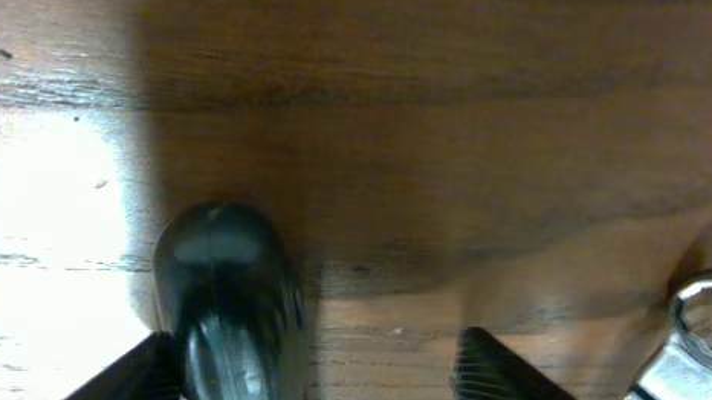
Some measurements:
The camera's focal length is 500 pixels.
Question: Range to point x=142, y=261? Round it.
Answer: Close to 9 cm.

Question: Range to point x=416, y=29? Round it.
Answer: Close to 8 cm.

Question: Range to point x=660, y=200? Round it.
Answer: Close to 10 cm.

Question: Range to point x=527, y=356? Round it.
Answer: Close to 11 cm.

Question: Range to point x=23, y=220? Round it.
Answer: Close to 8 cm.

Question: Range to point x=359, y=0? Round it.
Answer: Close to 7 cm.

